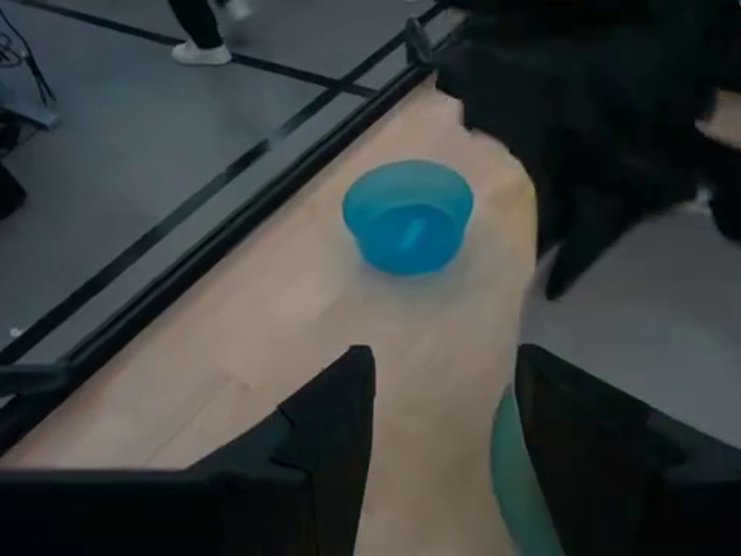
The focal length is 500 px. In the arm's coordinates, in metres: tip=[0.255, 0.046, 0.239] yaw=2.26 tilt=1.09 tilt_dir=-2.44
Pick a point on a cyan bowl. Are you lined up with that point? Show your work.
Cyan bowl: pixel (406, 216)
Where the gripper would land, going straight down: below the picture
Error right in the picture ≈ -0.015 m
Error up in the picture ≈ 0.328 m
Picture right, in the arm's axes = (cos(yaw), sin(yaw)) = (cos(2.26), sin(2.26)) = (-0.636, 0.772)
Picture up, in the arm's axes = (-sin(yaw), cos(yaw)) = (-0.772, -0.636)
Move = error right × picture right + error up × picture up = -0.015 × (-0.636, 0.772) + 0.328 × (-0.772, -0.636) = (-0.244, -0.220) m
New position = tip + move = (0.255, 0.046) + (-0.244, -0.220) = (0.011, -0.174) m
Length of the move = √((-0.244)² + (-0.220)²) = 0.329 m
Lined up (within 0.02 m)? 0.329 ≥ 0.02, so no
